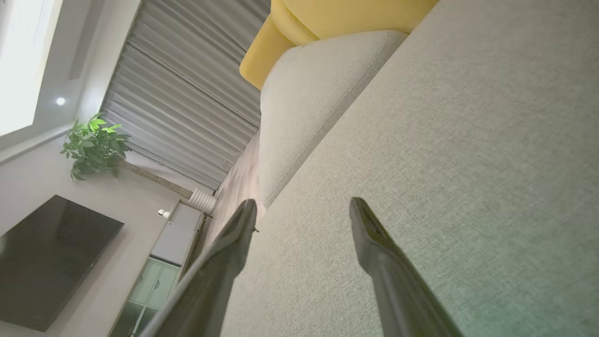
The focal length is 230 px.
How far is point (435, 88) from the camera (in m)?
0.215
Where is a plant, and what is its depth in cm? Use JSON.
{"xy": [96, 148], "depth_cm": 267.3}
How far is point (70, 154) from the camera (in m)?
2.620
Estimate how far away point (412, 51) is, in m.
0.295
